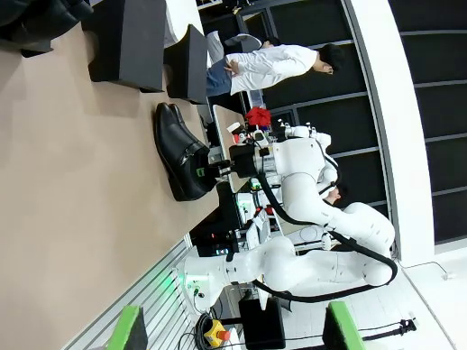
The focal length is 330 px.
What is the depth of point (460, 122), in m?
3.508
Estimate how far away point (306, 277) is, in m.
1.002
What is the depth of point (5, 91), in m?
0.334
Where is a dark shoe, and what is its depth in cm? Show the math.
Position in the image: (182, 152)
Endpoints: (166, 104), (200, 196)
Size in the image = √((200 − 166)² + (196 − 104)²) = 98 px
Physical size ≈ 26.2 cm
Depth = focal length × physical size / size in the image = 330 × 26.2 / 98 = 88.2 cm
